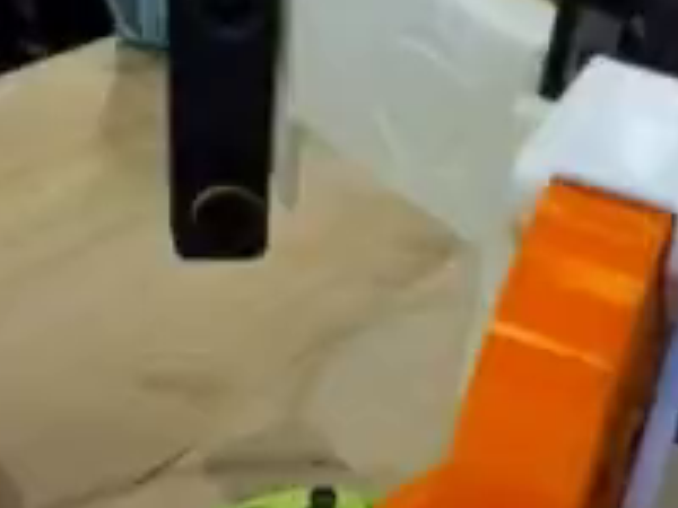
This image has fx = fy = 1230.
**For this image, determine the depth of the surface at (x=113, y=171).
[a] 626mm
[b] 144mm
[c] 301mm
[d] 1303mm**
a

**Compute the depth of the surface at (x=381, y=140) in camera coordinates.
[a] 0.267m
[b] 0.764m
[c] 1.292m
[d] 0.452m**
a

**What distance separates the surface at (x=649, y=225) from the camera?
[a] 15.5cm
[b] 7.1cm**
a

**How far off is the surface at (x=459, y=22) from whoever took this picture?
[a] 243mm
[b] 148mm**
a

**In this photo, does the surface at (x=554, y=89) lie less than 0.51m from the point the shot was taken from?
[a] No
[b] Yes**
b

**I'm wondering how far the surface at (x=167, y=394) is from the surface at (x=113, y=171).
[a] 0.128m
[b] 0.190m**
b

